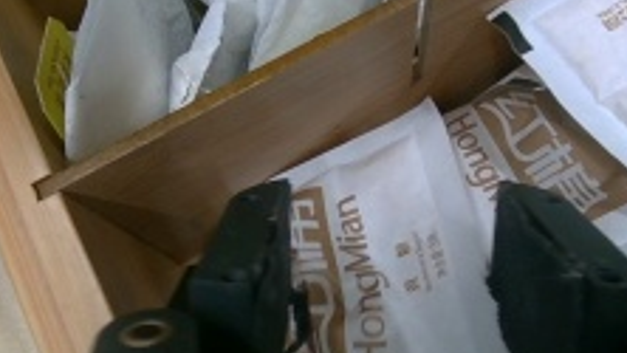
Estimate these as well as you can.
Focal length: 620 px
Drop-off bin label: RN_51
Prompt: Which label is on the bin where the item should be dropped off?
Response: The drop-off bin is labelled RN_51.

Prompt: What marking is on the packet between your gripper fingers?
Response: It has brown lettering reading "HongMian" beside a brown panel with large white characters.

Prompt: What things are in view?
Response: I can see a wooden box with a divider, several white packets, a bit of something yellow, and my black gripper fingers.

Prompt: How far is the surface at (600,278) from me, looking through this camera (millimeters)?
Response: about 66 millimetres

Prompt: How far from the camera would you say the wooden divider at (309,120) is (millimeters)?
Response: about 122 millimetres

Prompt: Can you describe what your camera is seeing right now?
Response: I'm looking down into a wooden box or drawer split into compartments by a thin wooden panel. White packets with brown printing lie in the nearer compartment, and more white packets and something yellow are in the one behind it. My dark gripper fingers are in the foreground, over the printed packets.

